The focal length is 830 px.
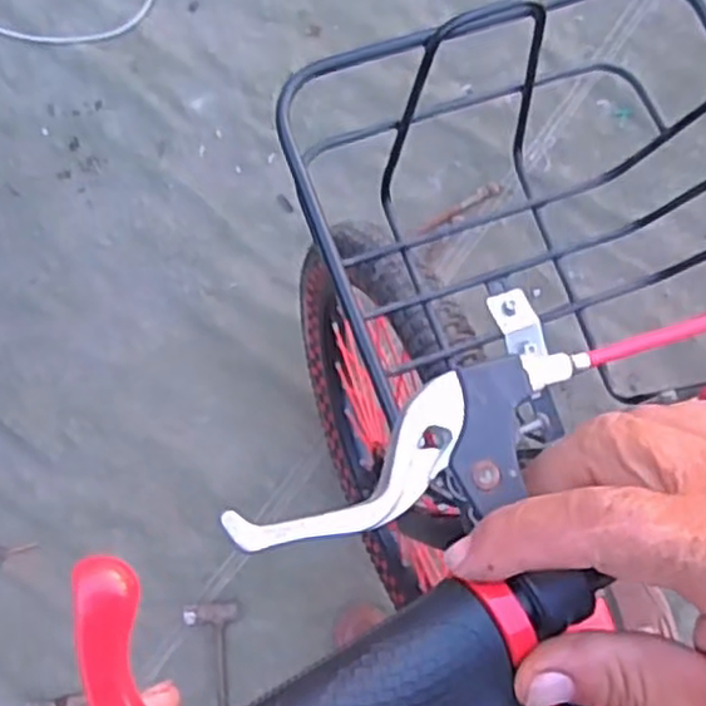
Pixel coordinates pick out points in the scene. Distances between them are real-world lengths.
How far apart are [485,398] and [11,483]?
1.01 metres

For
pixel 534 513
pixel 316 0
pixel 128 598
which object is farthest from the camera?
pixel 316 0

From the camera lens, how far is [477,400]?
0.26m

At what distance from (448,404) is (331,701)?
0.302 ft

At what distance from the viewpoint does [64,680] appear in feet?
3.73

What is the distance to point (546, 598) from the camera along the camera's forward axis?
0.804ft

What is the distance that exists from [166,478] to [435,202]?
0.51 metres

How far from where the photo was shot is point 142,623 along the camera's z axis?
44.82 inches

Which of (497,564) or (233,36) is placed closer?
(497,564)

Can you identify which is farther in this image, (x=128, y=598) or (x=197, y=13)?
(x=197, y=13)

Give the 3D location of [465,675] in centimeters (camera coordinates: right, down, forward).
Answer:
(3.1, 9.0, 23.7)

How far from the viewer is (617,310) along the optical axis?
3.452 feet

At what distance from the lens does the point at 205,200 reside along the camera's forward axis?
1.10 metres

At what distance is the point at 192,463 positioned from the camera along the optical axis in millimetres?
1103

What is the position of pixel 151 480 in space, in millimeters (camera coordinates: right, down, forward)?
(-276, 175, 1120)

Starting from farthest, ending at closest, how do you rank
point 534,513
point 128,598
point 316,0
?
point 316,0
point 534,513
point 128,598

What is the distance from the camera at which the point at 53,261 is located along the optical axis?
1112 mm

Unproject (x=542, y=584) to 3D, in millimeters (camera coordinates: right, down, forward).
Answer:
(54, 67, 245)

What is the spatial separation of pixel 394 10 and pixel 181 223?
15.29 inches

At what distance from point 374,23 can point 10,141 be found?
0.51 meters

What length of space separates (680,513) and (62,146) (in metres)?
1.05

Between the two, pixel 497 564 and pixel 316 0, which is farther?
pixel 316 0

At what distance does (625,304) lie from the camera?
105.2 centimetres
